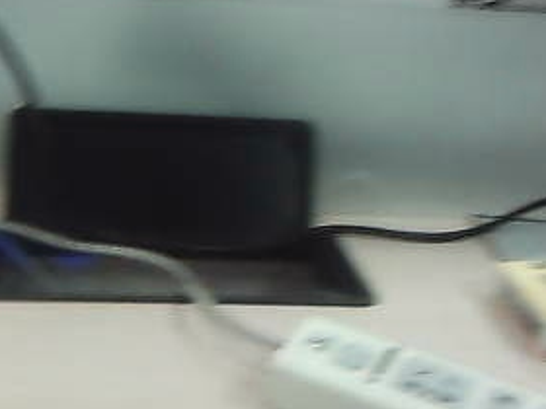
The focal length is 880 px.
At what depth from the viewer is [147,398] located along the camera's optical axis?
452mm

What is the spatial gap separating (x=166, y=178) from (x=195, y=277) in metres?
0.087

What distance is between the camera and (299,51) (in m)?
0.653

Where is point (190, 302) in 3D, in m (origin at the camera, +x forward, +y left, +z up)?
(0.549, 0.051, -0.061)

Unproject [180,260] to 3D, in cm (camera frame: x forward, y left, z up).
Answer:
(60.4, 6.3, -3.8)

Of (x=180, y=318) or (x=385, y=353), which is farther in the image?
(x=180, y=318)

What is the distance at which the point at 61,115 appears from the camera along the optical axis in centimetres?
61.4

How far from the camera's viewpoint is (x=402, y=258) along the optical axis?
2.147 ft

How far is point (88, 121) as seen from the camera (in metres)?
0.619

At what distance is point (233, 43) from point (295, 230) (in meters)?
0.144

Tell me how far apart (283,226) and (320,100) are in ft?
0.332

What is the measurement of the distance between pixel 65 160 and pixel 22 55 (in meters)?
0.081

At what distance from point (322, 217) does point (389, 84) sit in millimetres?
115

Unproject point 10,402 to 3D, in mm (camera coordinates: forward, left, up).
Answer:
(432, 131, -99)

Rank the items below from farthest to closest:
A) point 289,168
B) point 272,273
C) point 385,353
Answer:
point 289,168
point 272,273
point 385,353

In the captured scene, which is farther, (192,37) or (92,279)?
(192,37)

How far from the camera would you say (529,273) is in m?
0.585

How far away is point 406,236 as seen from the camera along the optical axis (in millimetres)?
678

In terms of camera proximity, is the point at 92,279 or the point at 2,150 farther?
the point at 2,150

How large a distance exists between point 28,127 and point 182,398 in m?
0.250

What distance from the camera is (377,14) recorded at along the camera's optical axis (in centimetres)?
65.4

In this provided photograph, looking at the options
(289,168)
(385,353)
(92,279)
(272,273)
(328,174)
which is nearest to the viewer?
(385,353)

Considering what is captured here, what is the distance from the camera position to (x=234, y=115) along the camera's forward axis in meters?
0.663
